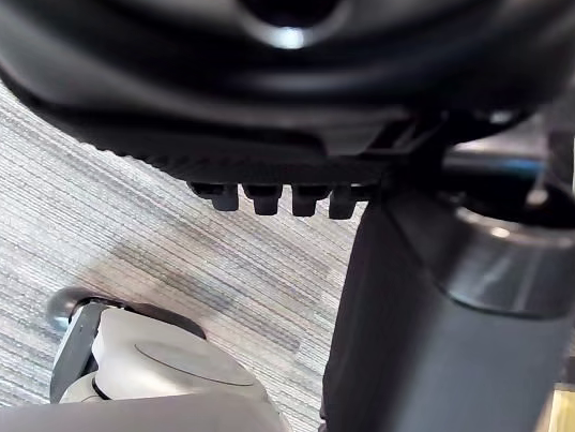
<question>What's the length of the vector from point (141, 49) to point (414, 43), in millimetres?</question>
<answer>about 36mm</answer>
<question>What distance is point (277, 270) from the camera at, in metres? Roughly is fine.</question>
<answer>about 0.46m</answer>
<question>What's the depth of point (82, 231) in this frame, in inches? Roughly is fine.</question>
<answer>about 16in</answer>
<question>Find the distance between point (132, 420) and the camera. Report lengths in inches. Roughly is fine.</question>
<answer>about 4in</answer>
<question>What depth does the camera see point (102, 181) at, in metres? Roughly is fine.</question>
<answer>about 0.41m</answer>
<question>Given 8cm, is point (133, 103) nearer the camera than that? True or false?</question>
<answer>true</answer>
